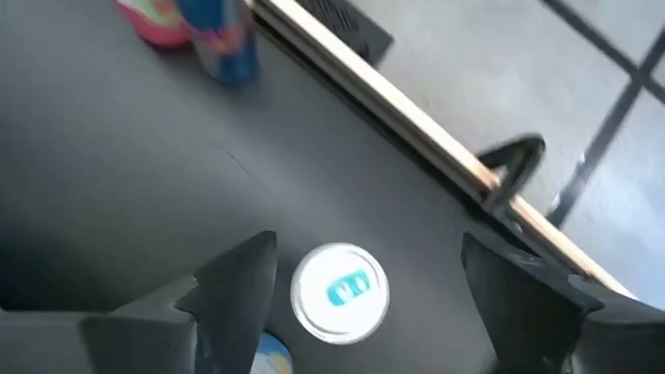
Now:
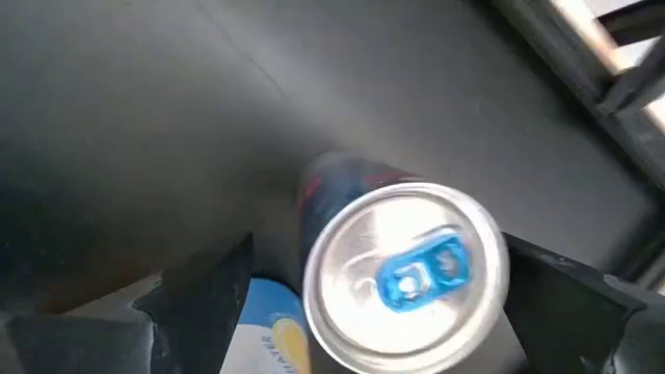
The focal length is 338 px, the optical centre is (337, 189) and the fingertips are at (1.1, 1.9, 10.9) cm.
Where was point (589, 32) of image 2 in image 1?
[471, 165]
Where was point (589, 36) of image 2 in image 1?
[471, 168]
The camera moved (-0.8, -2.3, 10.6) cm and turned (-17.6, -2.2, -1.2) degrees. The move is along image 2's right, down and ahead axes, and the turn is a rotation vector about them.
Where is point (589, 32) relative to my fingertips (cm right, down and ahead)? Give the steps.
In image 1: (471, 165)
Lens distortion: small
With the camera's turn undone = (471, 165) rotated by (17.6, 2.2, 1.2) degrees = (498, 57)
Shift in x = 498 - 589 = -91 px
Pixels from centre = 498 - 337 = 161 px
Depth = (focal length · move right - pixels from centre · move ahead) / shift = (338 · (-0.8) - 161 · 10.6) / (-91) = (-270.4 - 1706.6) / (-91) = -1977 / (-91) = 21.7 cm
Right of the camera ≈ 16.4 cm
Down from the camera ≈ -10.3 cm
Offset = (right, down, depth) - fingertips = (16.4, -10.3, 21.7) - (1.1, 1.9, 10.9) = (15.3, -12.2, 10.8) cm
Between the fingers? no
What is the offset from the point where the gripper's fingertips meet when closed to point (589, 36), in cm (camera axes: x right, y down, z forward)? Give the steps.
In image 1: (471, 168)
Lens distortion: small
With the camera's turn undone = (471, 168) rotated by (17.6, 2.2, 1.2) degrees = (498, 60)
Shift in x = 498 - 589 = -91 px
Pixels from centre = 498 - 337 = 161 px
Depth = (focal length · move right - pixels from centre · move ahead) / shift = (338 · (-0.8) - 161 · 10.6) / (-91) = (-270.4 - 1706.6) / (-91) = -1977 / (-91) = 21.7 cm
Right of the camera ≈ 16.4 cm
Down from the camera ≈ -10.0 cm
Offset = (right, down, depth) - fingertips = (16.4, -10.0, 21.7) - (1.1, 1.9, 10.9) = (15.3, -11.9, 10.8) cm
Between the fingers? no
